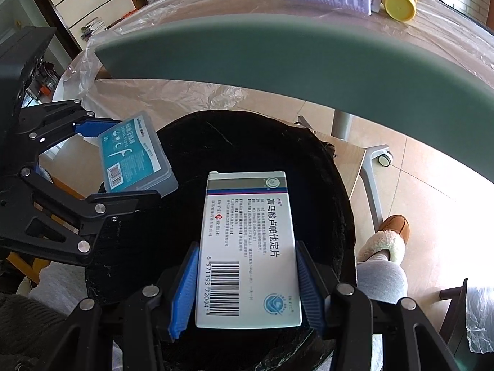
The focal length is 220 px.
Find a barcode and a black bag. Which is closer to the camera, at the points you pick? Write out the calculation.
Barcode: pixel (224, 289), depth ≈ 9.8 cm
Black bag: pixel (259, 147), depth ≈ 19.5 cm
Depths: 9.8 < 19.5
Closer: barcode
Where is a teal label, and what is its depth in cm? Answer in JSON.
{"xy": [133, 154], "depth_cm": 15.1}
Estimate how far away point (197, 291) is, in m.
0.10
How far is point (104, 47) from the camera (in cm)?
11.4
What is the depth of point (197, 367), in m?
0.12
